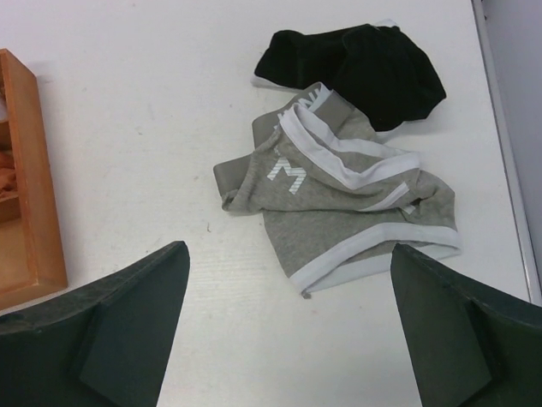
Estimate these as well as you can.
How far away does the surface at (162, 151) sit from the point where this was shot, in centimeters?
42.3 cm

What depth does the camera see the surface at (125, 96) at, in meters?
0.446 m

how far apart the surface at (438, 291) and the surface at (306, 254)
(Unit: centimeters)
27.5 cm

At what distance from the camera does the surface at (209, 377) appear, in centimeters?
35.3 cm

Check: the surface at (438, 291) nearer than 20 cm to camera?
yes

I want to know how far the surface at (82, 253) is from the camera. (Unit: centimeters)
39.4 cm

